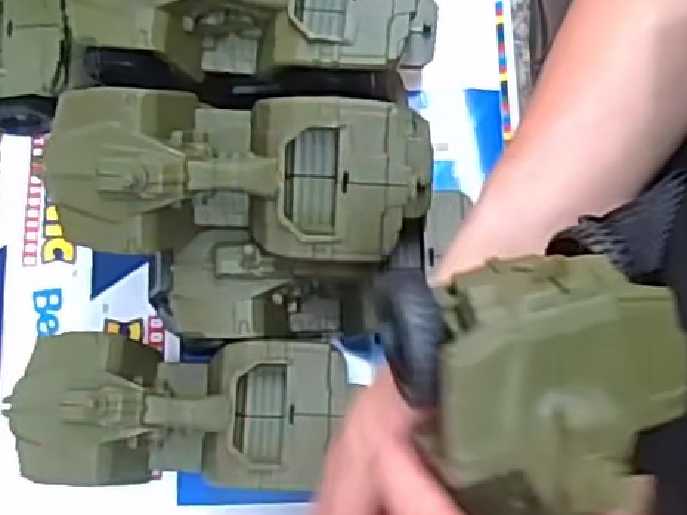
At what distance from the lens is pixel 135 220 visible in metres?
0.422

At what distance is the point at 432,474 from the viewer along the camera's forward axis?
0.875 feet

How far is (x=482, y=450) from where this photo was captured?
25.0 centimetres

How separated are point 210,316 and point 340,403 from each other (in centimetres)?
8.3

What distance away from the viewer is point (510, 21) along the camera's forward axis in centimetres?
56.9

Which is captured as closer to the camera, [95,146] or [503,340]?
[503,340]

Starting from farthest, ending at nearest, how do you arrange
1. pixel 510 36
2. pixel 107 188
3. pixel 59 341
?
1. pixel 510 36
2. pixel 59 341
3. pixel 107 188

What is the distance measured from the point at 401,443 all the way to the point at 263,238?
190mm

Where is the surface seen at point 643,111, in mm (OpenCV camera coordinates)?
(113, -55, 326)

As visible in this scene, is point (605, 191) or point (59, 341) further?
point (59, 341)

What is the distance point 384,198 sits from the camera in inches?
16.44

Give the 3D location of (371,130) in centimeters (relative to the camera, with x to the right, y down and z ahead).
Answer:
(1.3, -6.0, 41.2)

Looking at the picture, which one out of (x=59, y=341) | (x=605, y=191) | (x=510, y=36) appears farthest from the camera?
(x=510, y=36)

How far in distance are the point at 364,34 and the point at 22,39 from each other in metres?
0.207

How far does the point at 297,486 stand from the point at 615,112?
244mm

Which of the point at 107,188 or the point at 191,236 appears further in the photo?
the point at 191,236

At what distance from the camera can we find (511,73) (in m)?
0.567

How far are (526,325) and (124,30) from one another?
27.6cm

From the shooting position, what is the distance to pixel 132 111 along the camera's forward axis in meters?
0.412

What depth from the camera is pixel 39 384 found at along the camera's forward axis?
461 millimetres

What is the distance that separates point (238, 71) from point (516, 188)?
20.8 cm

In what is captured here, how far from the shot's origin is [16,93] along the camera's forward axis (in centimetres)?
49.9

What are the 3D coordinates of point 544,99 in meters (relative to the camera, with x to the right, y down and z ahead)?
(0.077, -0.061, 0.333)
